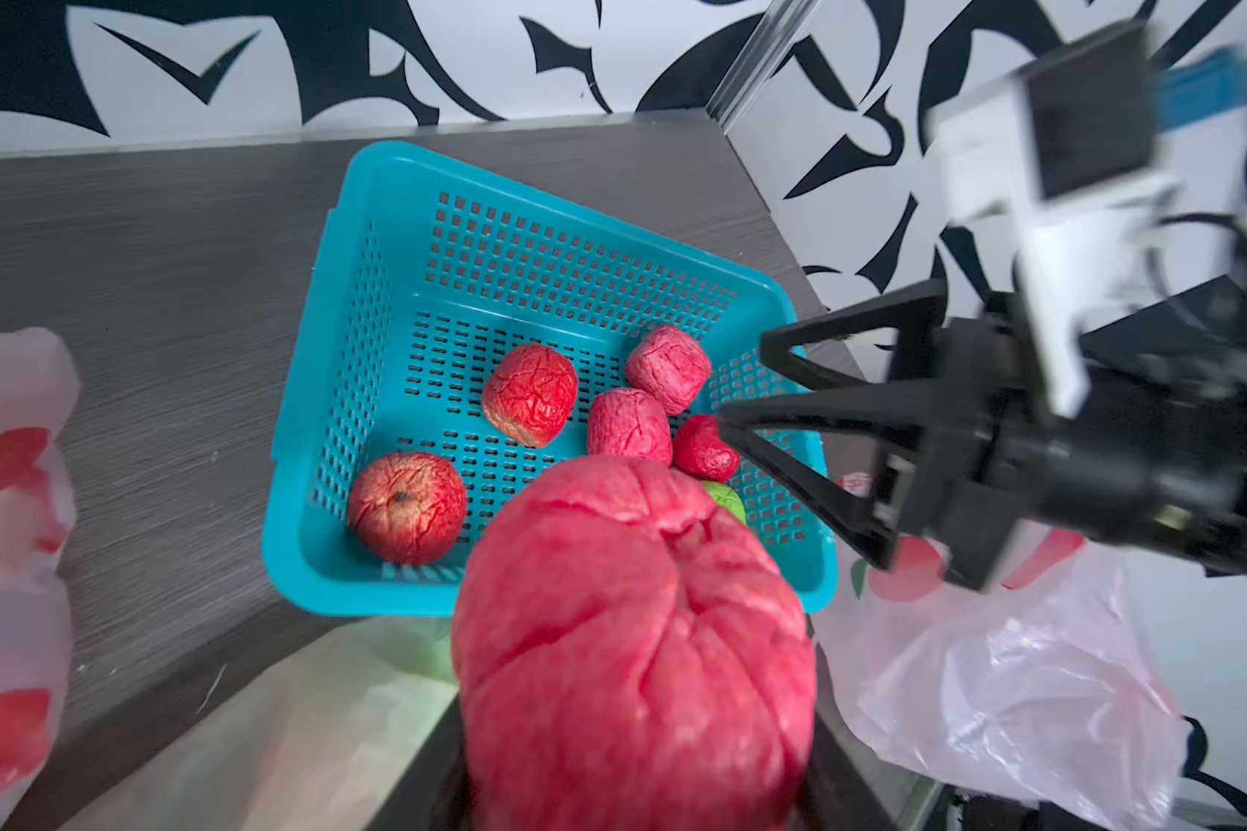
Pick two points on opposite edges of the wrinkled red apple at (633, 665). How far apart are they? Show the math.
Real span ≈ 5.7 cm
Edges: (453, 665), (815, 665)
Span in the image = 815 - 453 = 362 px
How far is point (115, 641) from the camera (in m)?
0.260
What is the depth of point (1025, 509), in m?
0.150
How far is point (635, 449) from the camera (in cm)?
36.8
